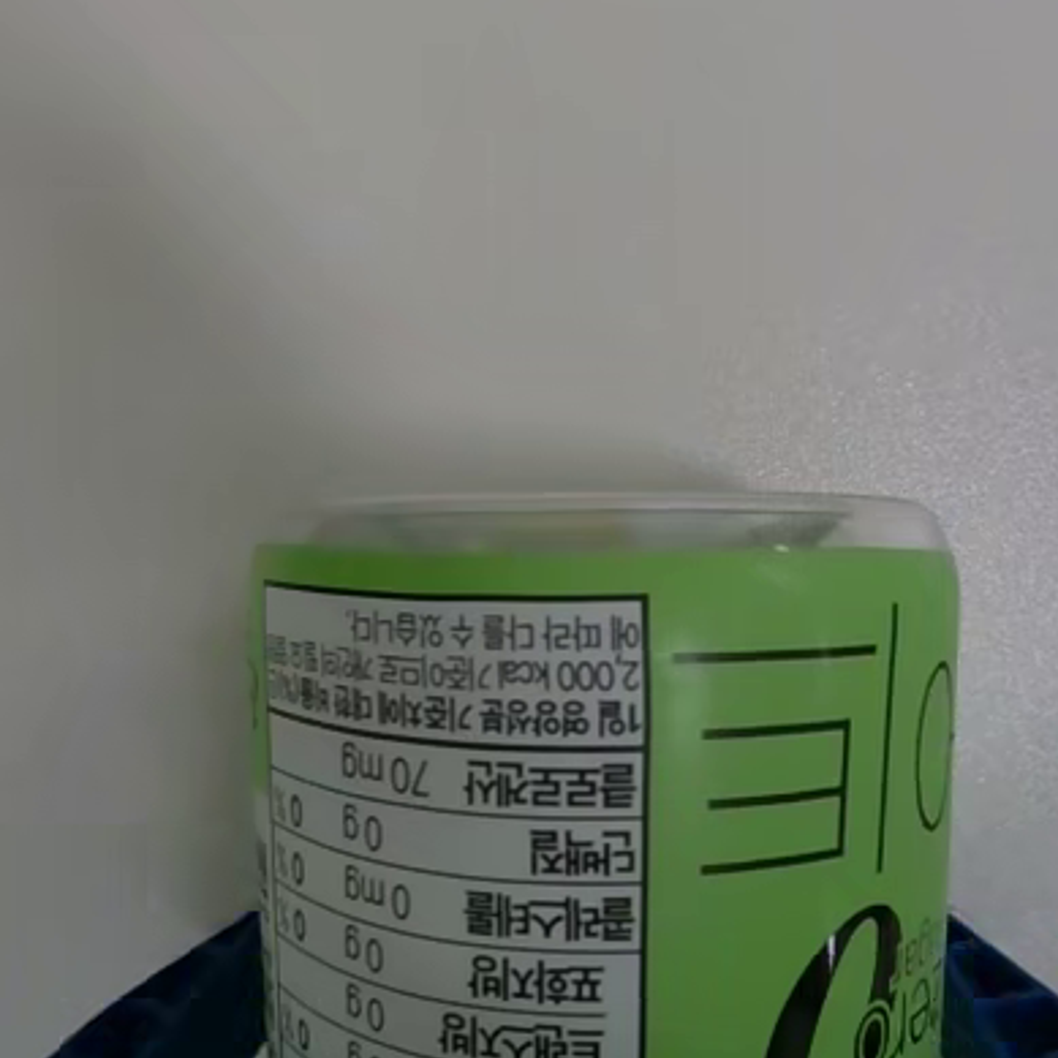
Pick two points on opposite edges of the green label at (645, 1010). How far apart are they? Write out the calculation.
Actual size ≈ 5.7 cm
Edges: (267, 1010), (942, 1010)
Apparent size = 942 − 267 = 675 px
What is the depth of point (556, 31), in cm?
12.5
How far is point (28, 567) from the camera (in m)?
0.13
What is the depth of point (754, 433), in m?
0.13
